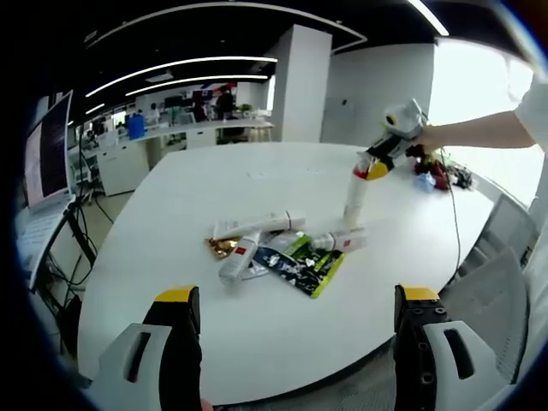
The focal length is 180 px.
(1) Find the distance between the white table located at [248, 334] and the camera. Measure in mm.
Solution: Maybe 185 mm.
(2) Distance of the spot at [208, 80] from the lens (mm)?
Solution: 3985 mm or so.
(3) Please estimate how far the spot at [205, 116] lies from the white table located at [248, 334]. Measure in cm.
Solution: It comes to 445.8 cm.
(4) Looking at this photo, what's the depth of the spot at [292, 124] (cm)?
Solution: Maybe 260.5 cm.
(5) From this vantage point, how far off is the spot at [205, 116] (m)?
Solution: Roughly 3.436 m.
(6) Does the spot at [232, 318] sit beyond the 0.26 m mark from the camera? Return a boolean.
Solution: False
